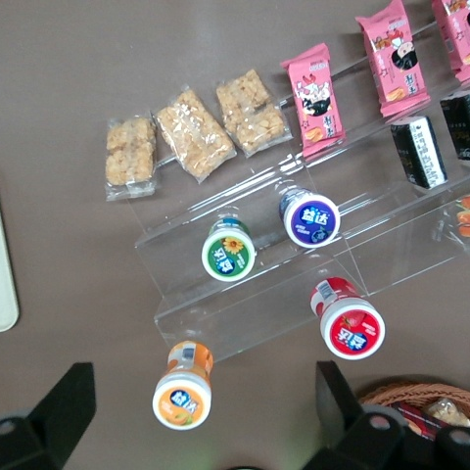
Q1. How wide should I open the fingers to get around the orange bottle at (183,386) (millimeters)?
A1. 51 mm

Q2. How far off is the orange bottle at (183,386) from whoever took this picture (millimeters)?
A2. 347 mm

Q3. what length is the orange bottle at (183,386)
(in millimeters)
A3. 91 mm

